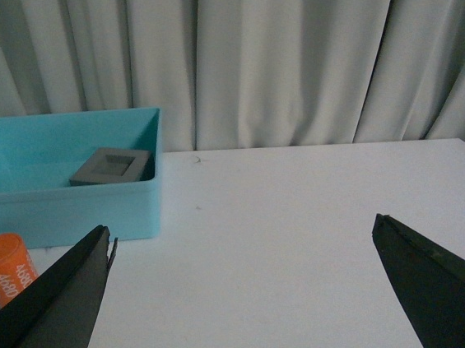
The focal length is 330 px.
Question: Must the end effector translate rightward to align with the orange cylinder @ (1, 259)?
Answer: no

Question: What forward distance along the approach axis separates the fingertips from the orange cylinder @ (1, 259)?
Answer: about 15.2 centimeters

